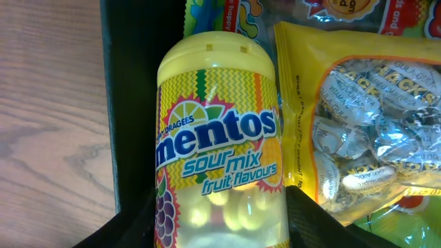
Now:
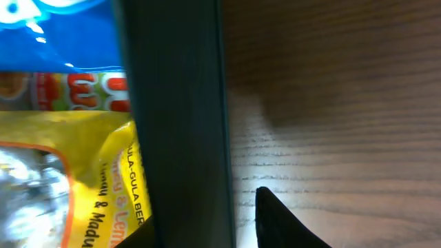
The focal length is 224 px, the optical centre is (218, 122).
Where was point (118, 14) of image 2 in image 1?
moved
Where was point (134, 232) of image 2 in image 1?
on the gripper
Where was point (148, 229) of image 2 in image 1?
on the gripper
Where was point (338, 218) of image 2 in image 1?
out of view
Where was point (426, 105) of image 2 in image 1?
out of view
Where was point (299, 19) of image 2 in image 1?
out of view
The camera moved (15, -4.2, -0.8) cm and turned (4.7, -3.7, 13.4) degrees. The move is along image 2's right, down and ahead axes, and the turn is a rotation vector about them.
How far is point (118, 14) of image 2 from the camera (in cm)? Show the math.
Same point in image 1: it moved, so can't triangulate
Depth by eye ≈ 4.2 cm
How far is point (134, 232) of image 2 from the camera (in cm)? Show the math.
Same point in image 1: it moves with the camera, so can't triangulate
Depth by eye ≈ 6.2 cm
